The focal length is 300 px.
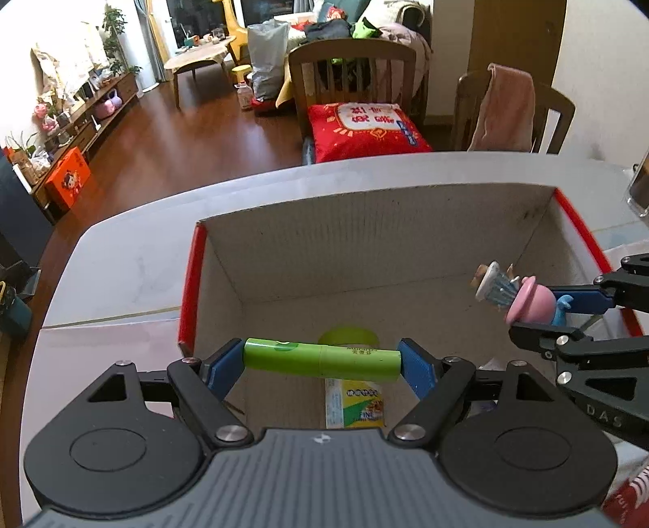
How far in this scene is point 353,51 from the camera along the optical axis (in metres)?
0.857

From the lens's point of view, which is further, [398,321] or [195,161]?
[195,161]

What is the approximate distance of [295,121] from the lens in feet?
6.595

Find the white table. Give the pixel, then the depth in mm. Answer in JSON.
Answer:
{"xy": [122, 260], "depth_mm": 322}

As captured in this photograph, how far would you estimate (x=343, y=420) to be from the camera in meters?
0.166

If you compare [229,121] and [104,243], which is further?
[229,121]

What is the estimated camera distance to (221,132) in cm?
203.5

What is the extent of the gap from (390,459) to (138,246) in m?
0.379

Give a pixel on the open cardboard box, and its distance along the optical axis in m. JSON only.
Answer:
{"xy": [406, 228], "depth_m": 0.214}

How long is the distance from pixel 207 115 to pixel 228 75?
27.70 inches

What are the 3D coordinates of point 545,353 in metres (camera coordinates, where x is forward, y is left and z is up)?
(0.124, -0.119, -0.043)

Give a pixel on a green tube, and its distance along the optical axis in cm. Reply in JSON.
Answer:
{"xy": [321, 360], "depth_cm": 13.5}

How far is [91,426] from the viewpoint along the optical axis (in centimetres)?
5.0

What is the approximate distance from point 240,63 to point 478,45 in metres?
2.992

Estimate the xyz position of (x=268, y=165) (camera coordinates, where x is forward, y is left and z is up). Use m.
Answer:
(1.699, 0.306, 0.626)

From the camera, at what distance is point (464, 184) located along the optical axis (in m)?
0.188

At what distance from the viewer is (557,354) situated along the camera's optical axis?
112 mm

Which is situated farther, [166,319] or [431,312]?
[166,319]

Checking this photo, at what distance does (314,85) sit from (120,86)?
9.589 feet

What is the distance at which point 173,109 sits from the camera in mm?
2552
